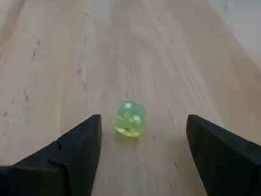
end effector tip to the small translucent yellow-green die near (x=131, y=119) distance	9 millimetres.
